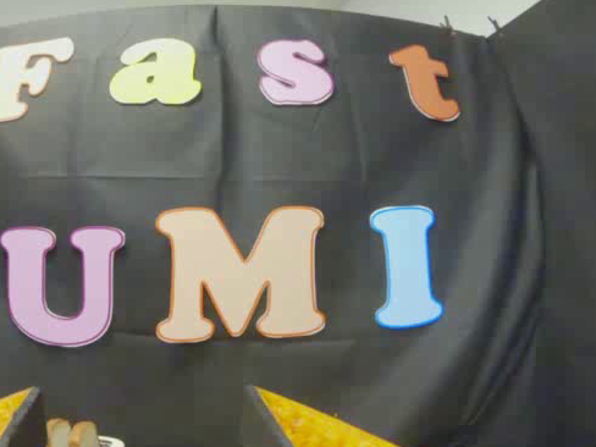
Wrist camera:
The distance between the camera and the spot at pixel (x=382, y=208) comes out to 93 cm.
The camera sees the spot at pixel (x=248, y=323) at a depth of 79 cm.
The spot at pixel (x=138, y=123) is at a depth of 89 cm.
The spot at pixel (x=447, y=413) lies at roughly 81 cm from the camera.
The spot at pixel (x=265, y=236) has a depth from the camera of 86 cm.
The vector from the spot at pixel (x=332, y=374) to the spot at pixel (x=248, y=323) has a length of 22 cm.
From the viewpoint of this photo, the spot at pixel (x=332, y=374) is 79 cm away.
